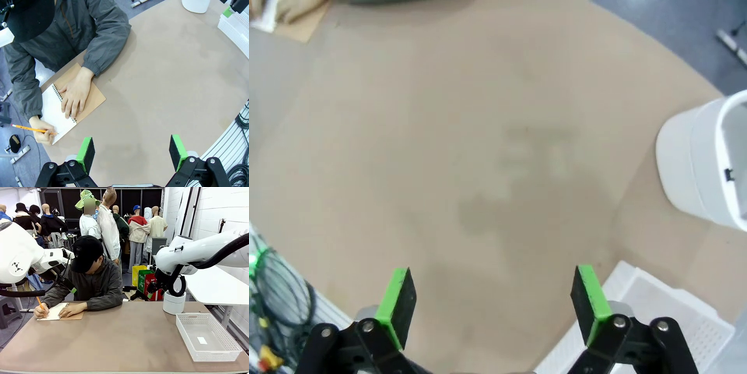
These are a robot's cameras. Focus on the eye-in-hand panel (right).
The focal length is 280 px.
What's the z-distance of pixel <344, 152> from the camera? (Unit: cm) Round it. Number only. 36
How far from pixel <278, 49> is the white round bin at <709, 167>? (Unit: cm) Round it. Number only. 68
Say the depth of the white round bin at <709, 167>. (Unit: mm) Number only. 205
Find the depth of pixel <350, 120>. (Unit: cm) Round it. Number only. 36
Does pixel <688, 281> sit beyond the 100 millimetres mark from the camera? yes
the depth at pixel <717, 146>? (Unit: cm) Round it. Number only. 19
